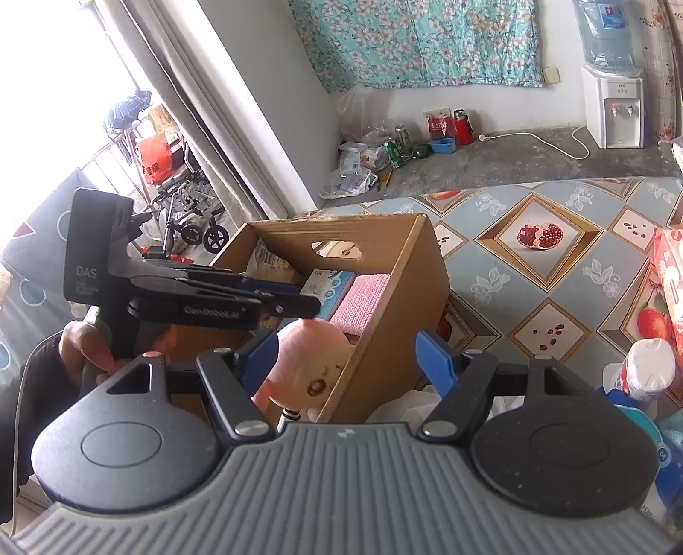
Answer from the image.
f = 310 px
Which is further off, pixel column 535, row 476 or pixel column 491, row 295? pixel column 491, row 295
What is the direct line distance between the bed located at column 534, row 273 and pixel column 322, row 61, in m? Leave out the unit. 1.775
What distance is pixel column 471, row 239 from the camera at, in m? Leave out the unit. 0.442
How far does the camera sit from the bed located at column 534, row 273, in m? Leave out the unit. 0.352
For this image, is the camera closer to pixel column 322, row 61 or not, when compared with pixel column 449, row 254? No
